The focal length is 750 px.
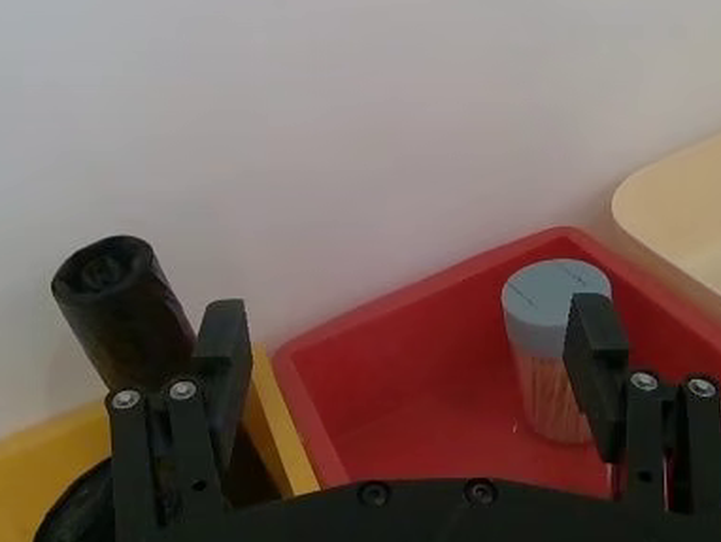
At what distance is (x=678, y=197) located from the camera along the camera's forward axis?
0.441 m

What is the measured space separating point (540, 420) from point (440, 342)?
7.2cm

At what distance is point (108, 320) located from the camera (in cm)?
28.8

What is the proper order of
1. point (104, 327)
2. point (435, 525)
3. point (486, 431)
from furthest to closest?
point (486, 431) → point (104, 327) → point (435, 525)

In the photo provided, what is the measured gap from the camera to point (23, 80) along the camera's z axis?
302mm

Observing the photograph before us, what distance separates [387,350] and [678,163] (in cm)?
20.9

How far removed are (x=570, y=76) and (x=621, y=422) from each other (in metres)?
0.295

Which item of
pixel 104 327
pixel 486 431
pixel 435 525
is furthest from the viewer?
pixel 486 431

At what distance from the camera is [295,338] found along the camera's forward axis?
15.58 inches

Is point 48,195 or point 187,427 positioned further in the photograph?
point 48,195

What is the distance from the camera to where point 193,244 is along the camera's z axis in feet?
1.165

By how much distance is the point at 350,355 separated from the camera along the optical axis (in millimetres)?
395

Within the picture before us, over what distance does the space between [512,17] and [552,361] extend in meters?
0.174

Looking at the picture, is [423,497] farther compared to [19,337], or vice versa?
[19,337]

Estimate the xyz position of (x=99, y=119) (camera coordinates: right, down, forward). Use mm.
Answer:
(-111, -65, 318)

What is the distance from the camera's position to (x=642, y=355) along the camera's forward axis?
0.351 metres

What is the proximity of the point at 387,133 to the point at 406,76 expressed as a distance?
29 mm

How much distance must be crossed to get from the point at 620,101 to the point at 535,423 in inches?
7.48

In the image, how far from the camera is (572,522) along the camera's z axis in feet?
0.368

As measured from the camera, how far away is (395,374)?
0.409m

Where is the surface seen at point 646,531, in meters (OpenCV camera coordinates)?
(0.043, 0.039, 0.111)

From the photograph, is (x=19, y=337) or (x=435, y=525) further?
(x=19, y=337)

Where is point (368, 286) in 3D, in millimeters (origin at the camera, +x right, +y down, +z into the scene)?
(5, 8, 403)
